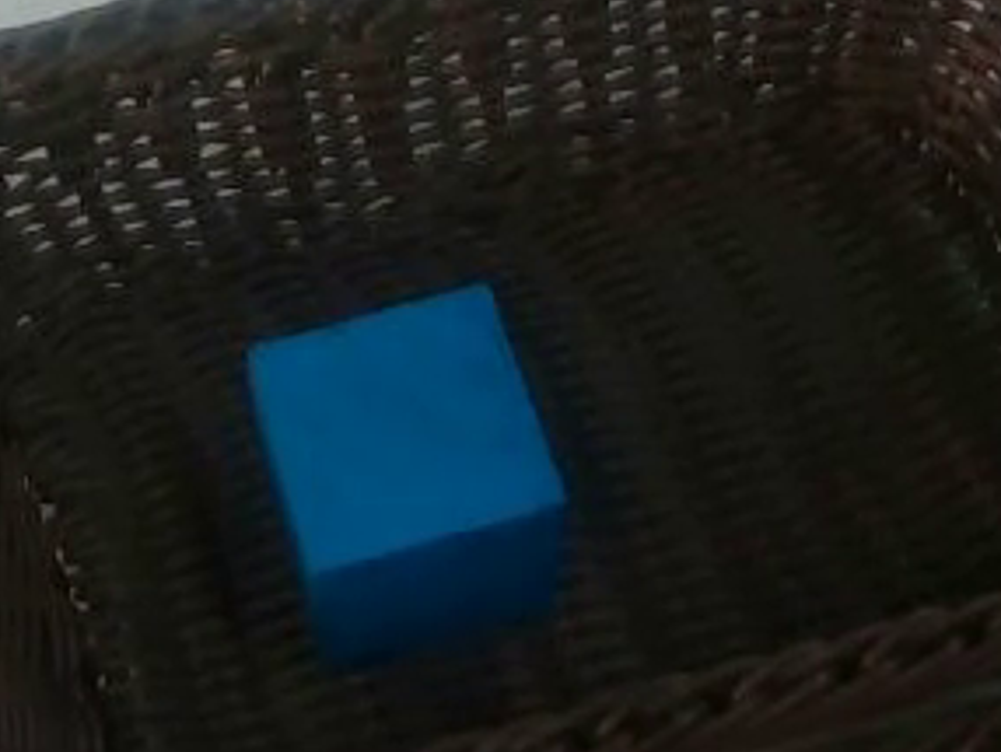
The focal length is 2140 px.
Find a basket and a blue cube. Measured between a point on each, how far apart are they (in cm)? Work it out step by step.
Basket: at (694, 110), depth ≈ 49.0 cm
Blue cube: at (414, 466), depth ≈ 39.6 cm
Offset across the image ≈ 10.9 cm
Depth offset = 49.0 - 39.6 = 9.4 cm
Total distance = √(offset across the image² + depth offset²) = √(10.9² + 9.4²) = 14.4 cm
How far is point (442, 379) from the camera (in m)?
0.404
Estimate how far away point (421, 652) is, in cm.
43.4
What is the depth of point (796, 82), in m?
0.493
